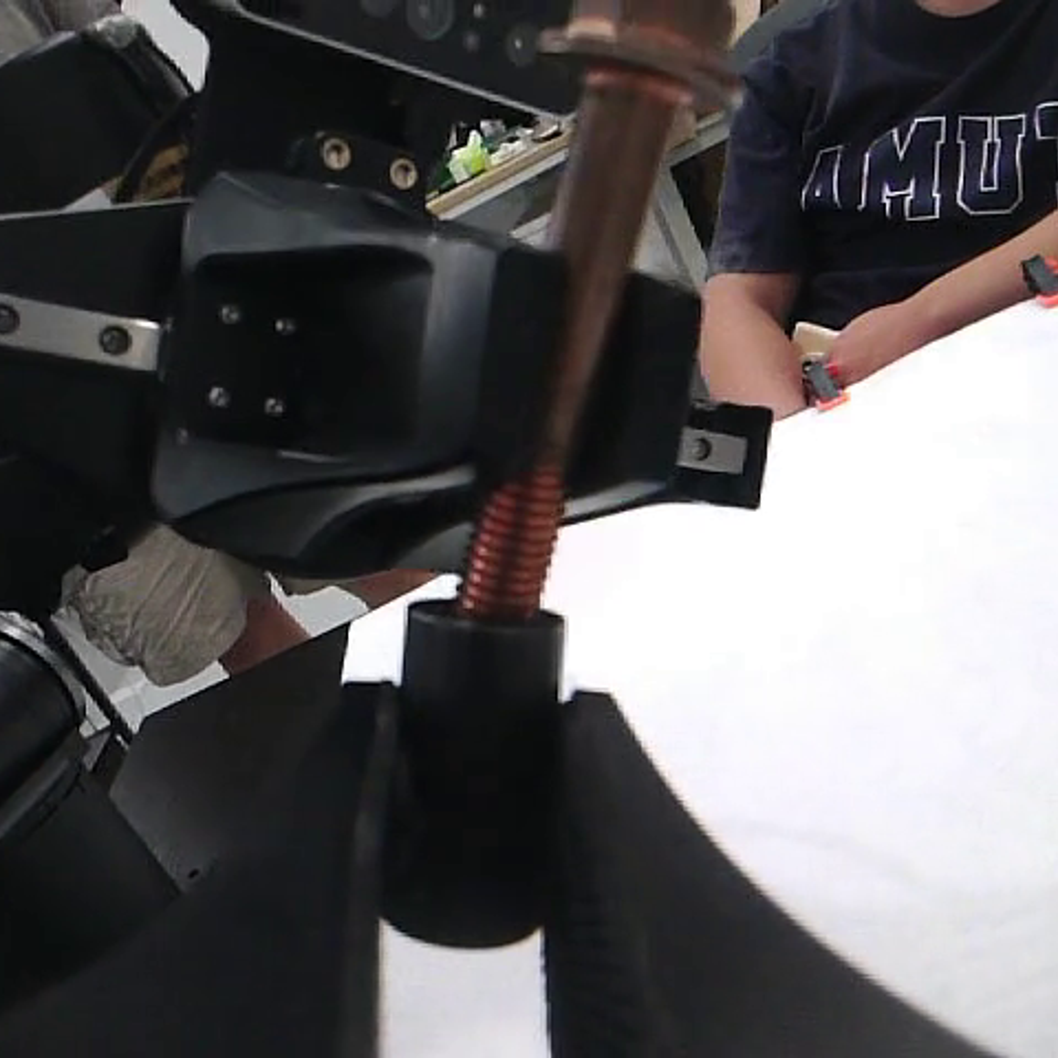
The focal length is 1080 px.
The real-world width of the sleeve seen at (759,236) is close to 2.7 inches.
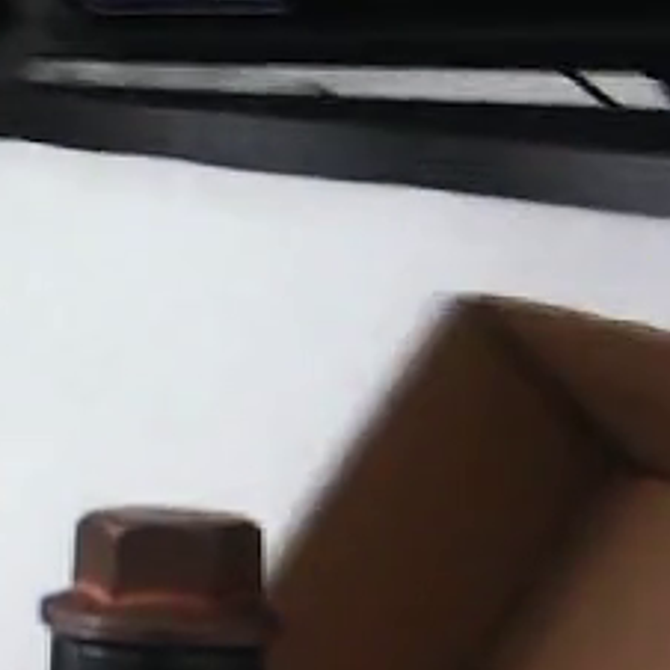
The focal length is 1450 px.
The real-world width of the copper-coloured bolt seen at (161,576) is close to 0.6 inches.
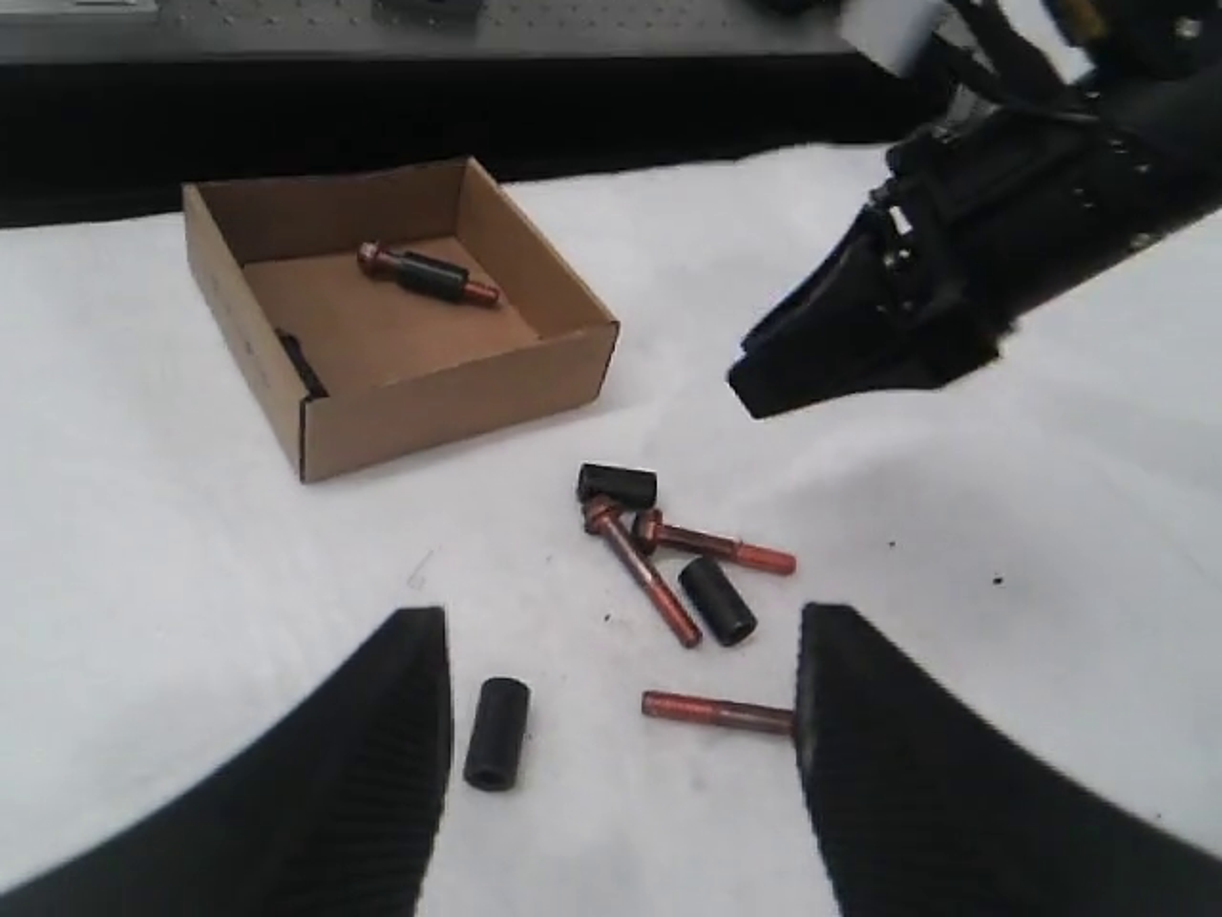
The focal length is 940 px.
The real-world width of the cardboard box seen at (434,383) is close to 6.0 inches.
